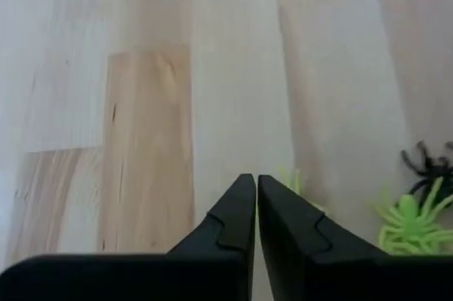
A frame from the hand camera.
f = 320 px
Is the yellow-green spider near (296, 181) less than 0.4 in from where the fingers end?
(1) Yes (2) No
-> (2) No
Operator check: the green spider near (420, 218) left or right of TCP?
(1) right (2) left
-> (1) right
